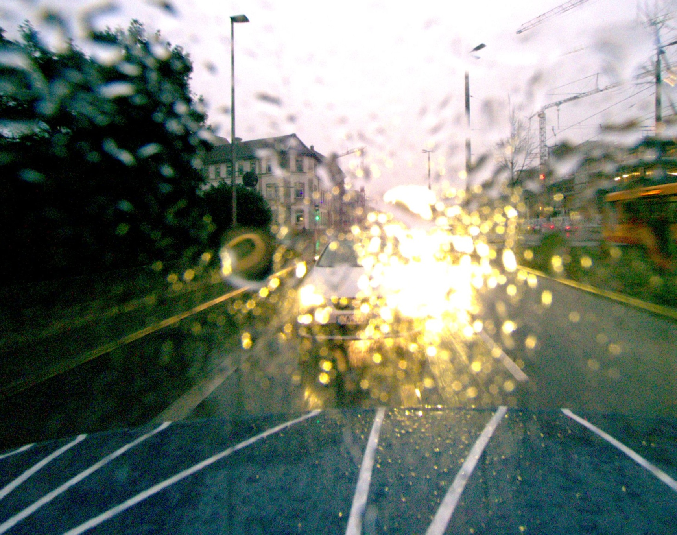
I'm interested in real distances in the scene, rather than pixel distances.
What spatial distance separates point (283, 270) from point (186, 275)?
5605 millimetres

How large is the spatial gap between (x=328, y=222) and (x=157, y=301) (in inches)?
2330

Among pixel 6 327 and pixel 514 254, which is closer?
pixel 6 327

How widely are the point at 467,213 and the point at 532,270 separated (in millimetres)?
11886

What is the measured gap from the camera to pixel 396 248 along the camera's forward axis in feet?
19.2

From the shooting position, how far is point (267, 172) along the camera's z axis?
53.2m

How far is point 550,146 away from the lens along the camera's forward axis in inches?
1784

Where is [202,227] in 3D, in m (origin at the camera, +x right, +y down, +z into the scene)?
(-4.57, -1.44, 12.92)

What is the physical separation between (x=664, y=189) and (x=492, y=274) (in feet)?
34.3

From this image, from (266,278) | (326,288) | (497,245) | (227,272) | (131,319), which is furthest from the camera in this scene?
(497,245)

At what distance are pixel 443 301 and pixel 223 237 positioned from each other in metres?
10.4

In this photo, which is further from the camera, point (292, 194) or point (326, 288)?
point (292, 194)

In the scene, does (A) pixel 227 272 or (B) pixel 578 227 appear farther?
(B) pixel 578 227

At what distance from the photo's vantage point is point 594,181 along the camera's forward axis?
2758 inches

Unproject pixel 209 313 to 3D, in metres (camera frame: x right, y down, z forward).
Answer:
(-2.60, 0.90, 7.99)

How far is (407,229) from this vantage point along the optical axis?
3796cm

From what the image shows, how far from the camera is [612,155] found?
66042 mm

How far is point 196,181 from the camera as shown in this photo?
11623mm

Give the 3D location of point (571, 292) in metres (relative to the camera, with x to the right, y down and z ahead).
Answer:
(5.36, 0.58, 7.71)

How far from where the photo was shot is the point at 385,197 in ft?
172

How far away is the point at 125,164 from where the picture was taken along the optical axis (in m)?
9.02

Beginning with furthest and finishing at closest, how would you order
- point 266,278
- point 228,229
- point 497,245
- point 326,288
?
point 497,245
point 228,229
point 266,278
point 326,288

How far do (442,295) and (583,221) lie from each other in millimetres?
66084
